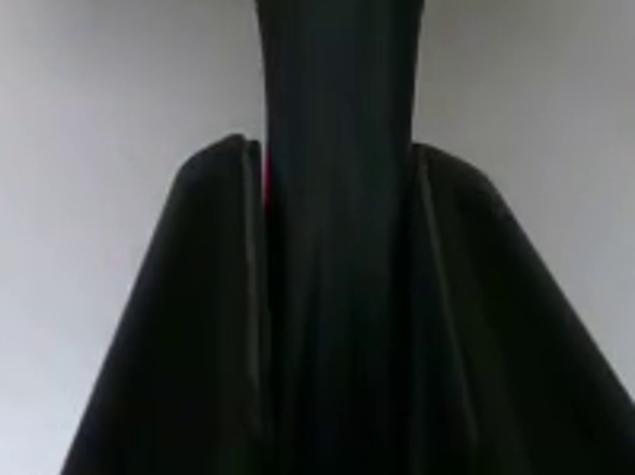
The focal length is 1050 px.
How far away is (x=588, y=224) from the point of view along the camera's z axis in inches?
8.88

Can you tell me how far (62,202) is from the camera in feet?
0.725

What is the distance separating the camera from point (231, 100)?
216mm

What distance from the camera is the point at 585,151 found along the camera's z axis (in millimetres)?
222

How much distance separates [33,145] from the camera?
0.716 ft

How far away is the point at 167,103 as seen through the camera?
0.711 feet

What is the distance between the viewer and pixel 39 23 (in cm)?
21.3
